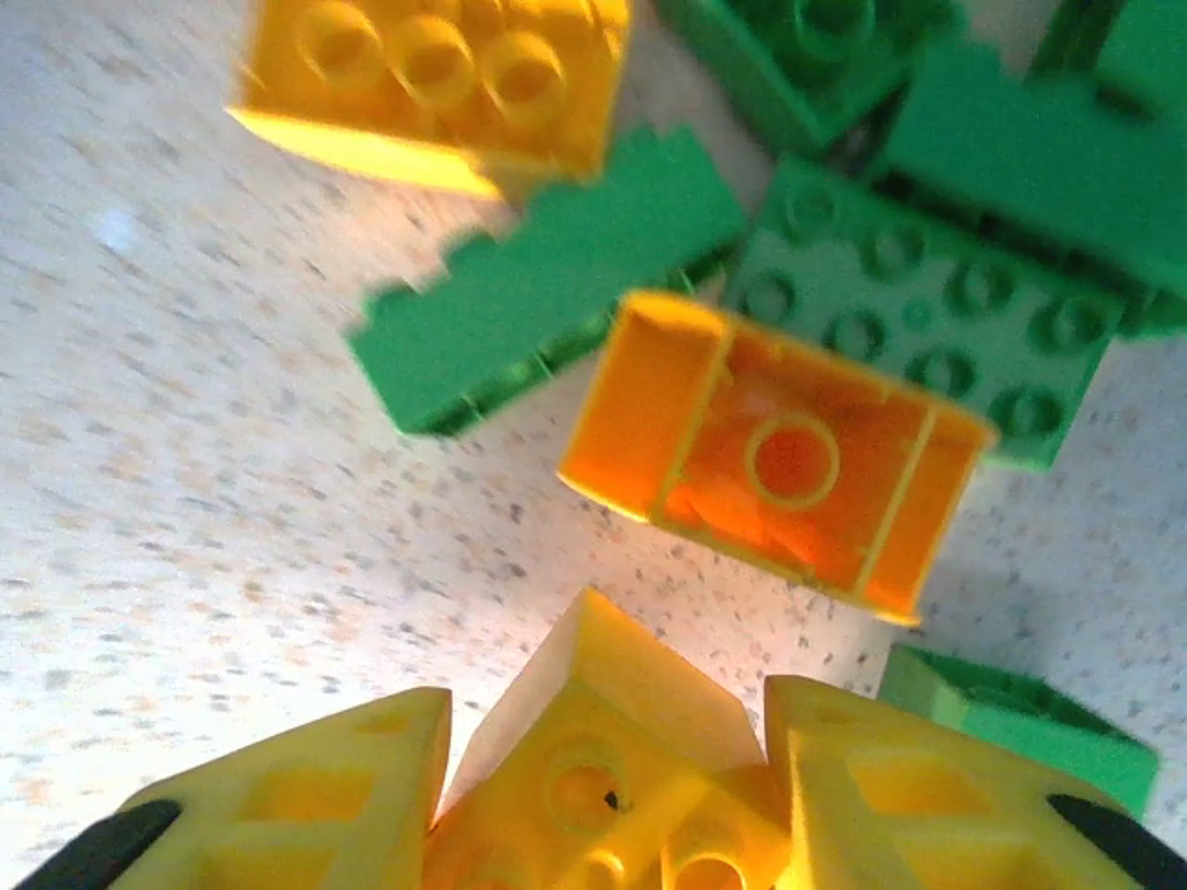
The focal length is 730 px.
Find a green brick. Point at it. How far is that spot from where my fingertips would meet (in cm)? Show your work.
Where the fingertips would meet: pixel (607, 722), depth ≈ 9.3 cm
Green brick: pixel (522, 305), depth ≈ 11.3 cm
Forward = object depth − fingertip depth = 11.3 − 9.3 = 2.0 cm
Right of the fingertips ≈ -1.3 cm
Down from the fingertips ≈ -5.8 cm
Distance = √(forward² + right² + down²) = √(2.0² + (-1.3)² + (-5.8)²) = 6.3 cm
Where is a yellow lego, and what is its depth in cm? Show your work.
Location: (479, 97)
Edge pixels: (240, 98), (612, 98)
Size in pixels = 612 − 240 = 372 px
Real size ≈ 6.4 cm
Distance = focal length × real size ÷ size in pixels = 730 × 6.4 ÷ 372 = 12.6 cm
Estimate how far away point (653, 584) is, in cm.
14.5
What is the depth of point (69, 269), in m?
0.148
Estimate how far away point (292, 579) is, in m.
0.149
